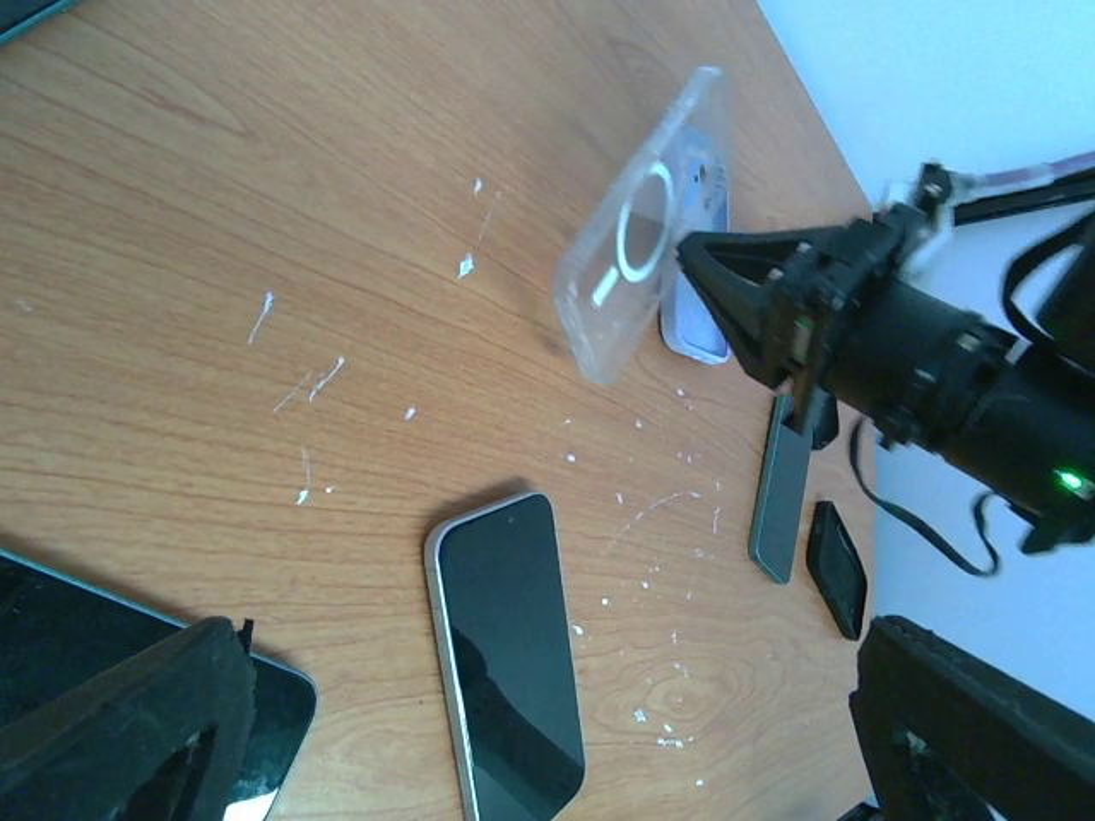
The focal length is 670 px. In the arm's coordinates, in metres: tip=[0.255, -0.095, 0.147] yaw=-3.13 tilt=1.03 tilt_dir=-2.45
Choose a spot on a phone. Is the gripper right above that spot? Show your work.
Phone: at (491, 560)
Spot straight below the gripper: (147, 583)
Gap right in the image ≈ 0.127 m
Gap up in the image ≈ 0.000 m
Image right, in the arm's axes = (cos(yaw), sin(yaw)) = (cos(-3.13), sin(-3.13)) = (-1.000, -0.012)
Image up, in the arm's axes = (-sin(yaw), cos(yaw)) = (0.012, -1.000)
Move = gap right × image right + gap up × image up = 0.127 × (-1.000, -0.012) + 0.000 × (0.012, -1.000) = (-0.127, -0.002) m
New position = tip + move = (0.255, -0.095) + (-0.127, -0.002) = (0.128, -0.097) m
Length of the move = √((-0.127)² + (-0.002)²) = 0.127 m
Lined up (within 0.02 m)? 0.127 ≥ 0.02, so no
